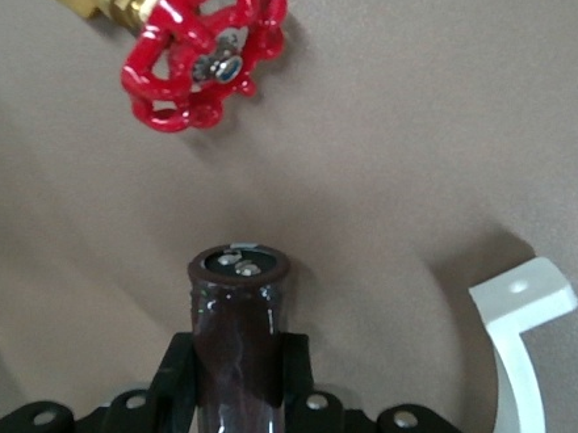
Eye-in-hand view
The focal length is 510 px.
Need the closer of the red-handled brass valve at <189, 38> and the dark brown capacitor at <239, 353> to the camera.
red-handled brass valve
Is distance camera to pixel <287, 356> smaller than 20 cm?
Yes
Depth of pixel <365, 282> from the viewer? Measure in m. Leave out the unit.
0.172
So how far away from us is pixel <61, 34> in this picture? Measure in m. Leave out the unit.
0.161
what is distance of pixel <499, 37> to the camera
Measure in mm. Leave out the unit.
149
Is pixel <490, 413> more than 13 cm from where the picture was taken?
Yes
